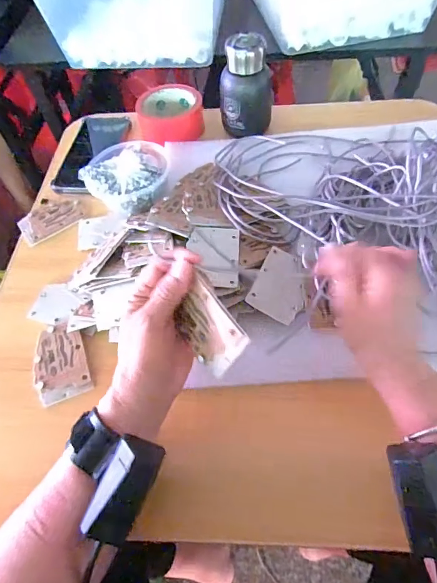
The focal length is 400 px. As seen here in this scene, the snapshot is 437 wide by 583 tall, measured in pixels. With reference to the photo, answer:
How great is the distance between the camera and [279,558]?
908 millimetres

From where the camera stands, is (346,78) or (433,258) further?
(346,78)

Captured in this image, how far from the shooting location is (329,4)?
639mm

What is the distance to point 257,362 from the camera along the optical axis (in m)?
0.37

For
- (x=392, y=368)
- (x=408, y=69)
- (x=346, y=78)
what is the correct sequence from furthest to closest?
(x=346, y=78)
(x=408, y=69)
(x=392, y=368)

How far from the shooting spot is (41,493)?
30.2 centimetres

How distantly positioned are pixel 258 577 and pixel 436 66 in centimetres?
216.7

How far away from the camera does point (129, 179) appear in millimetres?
493

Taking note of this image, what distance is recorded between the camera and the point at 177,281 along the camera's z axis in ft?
1.03

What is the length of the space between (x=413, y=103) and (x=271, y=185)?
10.65 inches

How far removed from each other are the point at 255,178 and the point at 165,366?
303 mm

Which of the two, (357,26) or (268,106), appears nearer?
(268,106)

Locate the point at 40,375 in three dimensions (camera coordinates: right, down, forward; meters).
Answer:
(-0.182, 0.086, 0.410)

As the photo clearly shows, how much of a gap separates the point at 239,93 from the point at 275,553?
3.112 ft

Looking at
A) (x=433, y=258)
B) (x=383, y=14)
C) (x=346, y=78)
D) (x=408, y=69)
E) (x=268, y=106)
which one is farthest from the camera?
(x=346, y=78)

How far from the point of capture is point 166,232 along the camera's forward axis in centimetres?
44.6

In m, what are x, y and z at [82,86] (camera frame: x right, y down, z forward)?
(-0.319, -0.483, 0.938)

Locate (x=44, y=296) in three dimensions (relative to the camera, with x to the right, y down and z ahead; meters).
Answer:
(-0.201, 0.005, 0.463)

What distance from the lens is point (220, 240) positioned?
42.8 centimetres

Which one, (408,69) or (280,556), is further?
(280,556)

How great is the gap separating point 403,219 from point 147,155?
12.95 inches

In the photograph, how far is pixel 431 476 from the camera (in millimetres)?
257

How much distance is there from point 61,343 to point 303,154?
1.274 ft
